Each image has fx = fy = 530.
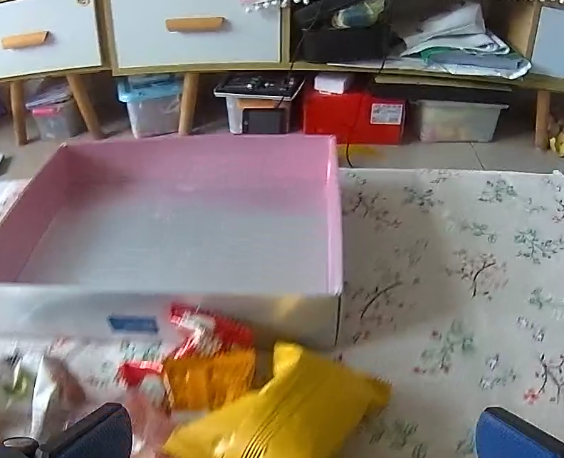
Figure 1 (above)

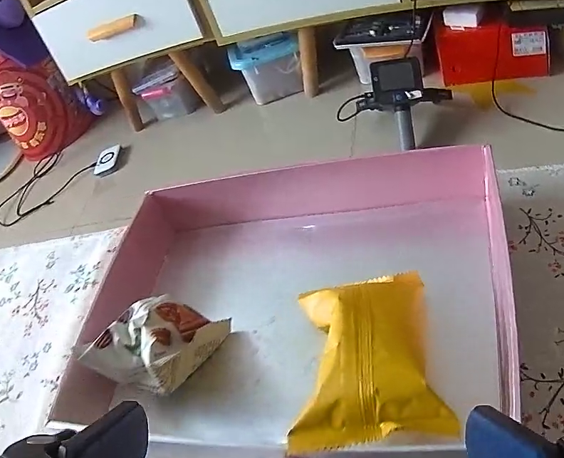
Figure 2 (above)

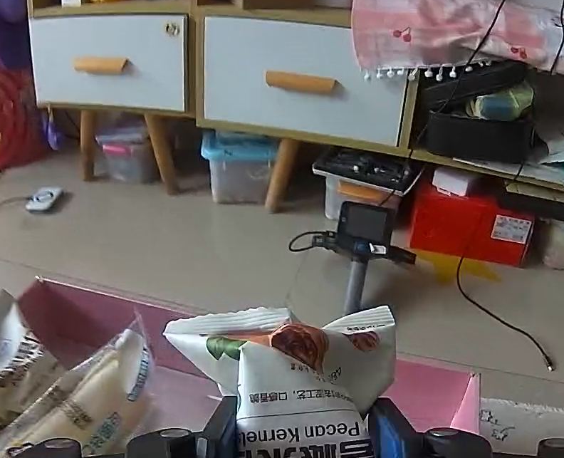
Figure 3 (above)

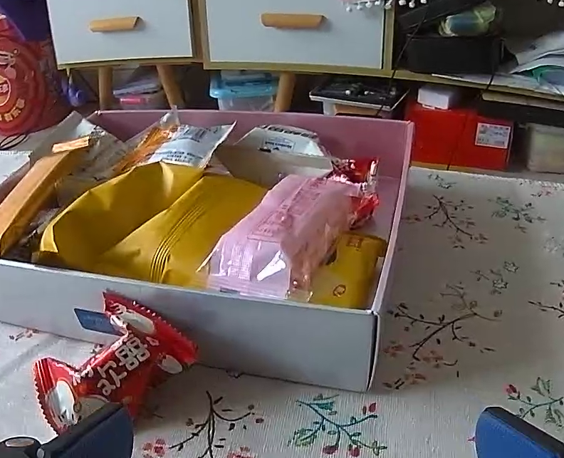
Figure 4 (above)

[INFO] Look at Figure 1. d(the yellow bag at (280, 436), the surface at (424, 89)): 42.0 inches.
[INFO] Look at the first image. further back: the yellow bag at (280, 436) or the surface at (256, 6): The surface at (256, 6).
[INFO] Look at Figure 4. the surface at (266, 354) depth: 8.7 inches.
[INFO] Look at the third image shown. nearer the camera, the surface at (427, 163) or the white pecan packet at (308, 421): The white pecan packet at (308, 421).
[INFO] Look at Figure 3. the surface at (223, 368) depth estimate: 5.3 inches.
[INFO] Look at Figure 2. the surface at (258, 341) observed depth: 12.7 inches.
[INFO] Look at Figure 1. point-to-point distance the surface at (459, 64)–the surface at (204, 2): 21.8 inches.
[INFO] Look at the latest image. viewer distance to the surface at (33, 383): 9.3 inches.
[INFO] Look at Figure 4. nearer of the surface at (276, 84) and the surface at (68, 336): The surface at (68, 336).
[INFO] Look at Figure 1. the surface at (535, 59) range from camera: 41.8 inches.
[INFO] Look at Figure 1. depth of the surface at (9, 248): 14.7 inches.
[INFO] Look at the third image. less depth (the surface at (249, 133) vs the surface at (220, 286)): The surface at (220, 286).
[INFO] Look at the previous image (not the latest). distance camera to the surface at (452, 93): 32.5 inches.
